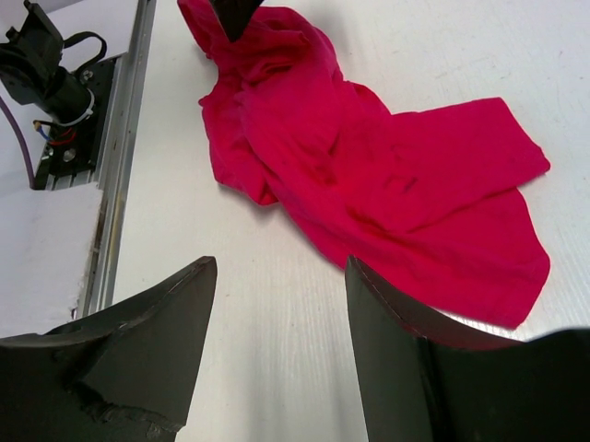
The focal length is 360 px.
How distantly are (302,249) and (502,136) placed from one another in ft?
0.694

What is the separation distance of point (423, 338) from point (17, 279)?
510mm

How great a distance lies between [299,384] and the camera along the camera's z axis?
11.80 inches

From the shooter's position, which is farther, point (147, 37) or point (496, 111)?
point (147, 37)

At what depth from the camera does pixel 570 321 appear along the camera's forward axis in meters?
0.266

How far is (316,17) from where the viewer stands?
1.570 ft

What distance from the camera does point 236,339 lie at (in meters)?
0.330

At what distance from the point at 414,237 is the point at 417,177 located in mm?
66

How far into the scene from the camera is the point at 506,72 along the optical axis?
367 millimetres

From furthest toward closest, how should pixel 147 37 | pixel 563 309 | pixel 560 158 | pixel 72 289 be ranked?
pixel 147 37 → pixel 72 289 → pixel 560 158 → pixel 563 309

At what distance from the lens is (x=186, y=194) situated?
415 mm

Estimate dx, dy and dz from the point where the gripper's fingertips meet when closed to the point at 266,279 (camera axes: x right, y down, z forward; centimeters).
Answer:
(-2.1, 3.4, 19.6)

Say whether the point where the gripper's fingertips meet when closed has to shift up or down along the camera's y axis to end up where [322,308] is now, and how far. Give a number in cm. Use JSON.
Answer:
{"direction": "down", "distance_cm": 5.6}

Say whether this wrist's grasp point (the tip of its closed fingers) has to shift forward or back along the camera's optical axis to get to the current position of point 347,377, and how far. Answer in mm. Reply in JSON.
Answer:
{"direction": "forward", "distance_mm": 143}

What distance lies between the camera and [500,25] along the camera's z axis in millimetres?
393

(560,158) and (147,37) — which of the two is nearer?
(560,158)

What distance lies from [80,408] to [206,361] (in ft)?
0.943

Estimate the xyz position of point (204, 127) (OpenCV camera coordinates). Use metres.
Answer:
(-0.114, -0.124, 0.451)

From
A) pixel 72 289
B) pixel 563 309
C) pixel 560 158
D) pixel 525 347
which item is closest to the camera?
pixel 525 347

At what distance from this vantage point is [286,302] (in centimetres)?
33.1

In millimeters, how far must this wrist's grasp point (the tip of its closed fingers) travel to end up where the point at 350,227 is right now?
171

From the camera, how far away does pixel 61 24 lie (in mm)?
656

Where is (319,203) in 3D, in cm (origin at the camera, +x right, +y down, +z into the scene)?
(2.1, -2.0, 31.5)

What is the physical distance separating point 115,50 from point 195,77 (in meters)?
0.185

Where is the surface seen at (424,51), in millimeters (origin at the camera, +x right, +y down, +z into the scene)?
(147, -200, 407)

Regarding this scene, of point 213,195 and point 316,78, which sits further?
point 213,195

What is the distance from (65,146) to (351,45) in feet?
1.342
